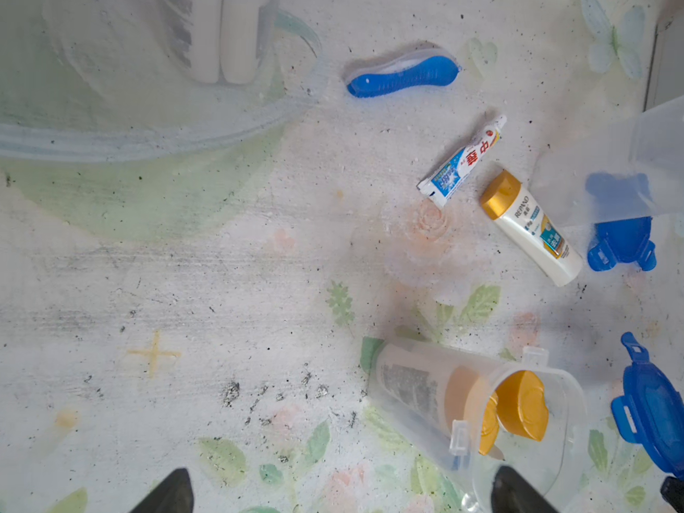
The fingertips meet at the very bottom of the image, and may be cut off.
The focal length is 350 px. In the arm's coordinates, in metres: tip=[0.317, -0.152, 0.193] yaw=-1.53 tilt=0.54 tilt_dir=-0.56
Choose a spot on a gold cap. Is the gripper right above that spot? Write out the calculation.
Gold cap: at (501, 191)
Going straight down, the gripper lands at: (270, 354)
Error right in the picture ≈ 0.206 m
Error up in the picture ≈ 0.129 m
Picture right, in the arm's axes = (cos(yaw), sin(yaw)) = (cos(-1.53), sin(-1.53)) = (0.041, -0.999)
Picture up, in the arm's axes = (-sin(yaw), cos(yaw)) = (0.999, 0.041)
Move = error right · picture right + error up · picture up = 0.206 · (0.041, -0.999) + 0.129 · (0.999, 0.041) = (0.137, -0.201) m
Target = tip + move = (0.317, -0.152) + (0.137, -0.201) = (0.454, -0.353) m
Distance to move = √(0.137² + (-0.201)²) = 0.243 m
Lined up (within 0.02 m)? 0.243 ≥ 0.02, so no
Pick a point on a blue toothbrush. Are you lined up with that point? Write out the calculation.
Blue toothbrush: at (425, 68)
Going straight down, the gripper lands at: (270, 354)
Error right in the picture ≈ 0.131 m
Error up in the picture ≈ 0.222 m
Picture right, in the arm's axes = (cos(yaw), sin(yaw)) = (cos(-1.53), sin(-1.53)) = (0.041, -0.999)
Picture up, in the arm's axes = (-sin(yaw), cos(yaw)) = (0.999, 0.041)
Move = error right · picture right + error up · picture up = 0.131 · (0.041, -0.999) + 0.222 · (0.999, 0.041) = (0.227, -0.122) m
Target = tip + move = (0.317, -0.152) + (0.227, -0.122) = (0.544, -0.274) m
Distance to move = √(0.227² + (-0.122)²) = 0.258 m
Lined up (within 0.02 m)? 0.258 ≥ 0.02, so no
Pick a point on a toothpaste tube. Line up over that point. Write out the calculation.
Toothpaste tube: at (446, 178)
Going straight down, the gripper lands at: (270, 354)
Error right in the picture ≈ 0.155 m
Error up in the picture ≈ 0.138 m
Picture right, in the arm's axes = (cos(yaw), sin(yaw)) = (cos(-1.53), sin(-1.53)) = (0.041, -0.999)
Picture up, in the arm's axes = (-sin(yaw), cos(yaw)) = (0.999, 0.041)
Move = error right · picture right + error up · picture up = 0.155 · (0.041, -0.999) + 0.138 · (0.999, 0.041) = (0.144, -0.149) m
Target = tip + move = (0.317, -0.152) + (0.144, -0.149) = (0.461, -0.301) m
Distance to move = √(0.144² + (-0.149)²) = 0.207 m
Lined up before the move (within 0.02 m)? 0.207 ≥ 0.02, so no
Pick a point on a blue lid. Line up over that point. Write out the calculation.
Blue lid: at (651, 400)
Going straight down, the gripper lands at: (270, 354)
Error right in the picture ≈ 0.293 m
Error up in the picture ≈ -0.037 m
Picture right, in the arm's axes = (cos(yaw), sin(yaw)) = (cos(-1.53), sin(-1.53)) = (0.041, -0.999)
Picture up, in the arm's axes = (-sin(yaw), cos(yaw)) = (0.999, 0.041)
Move = error right · picture right + error up · picture up = 0.293 · (0.041, -0.999) + (-0.037) · (0.999, 0.041) = (-0.025, -0.294) m
Target = tip + move = (0.317, -0.152) + (-0.025, -0.294) = (0.292, -0.446) m
Distance to move = √((-0.025)² + (-0.294)²) = 0.295 m
Lined up before the move (within 0.02 m)? 0.295 ≥ 0.02, so no
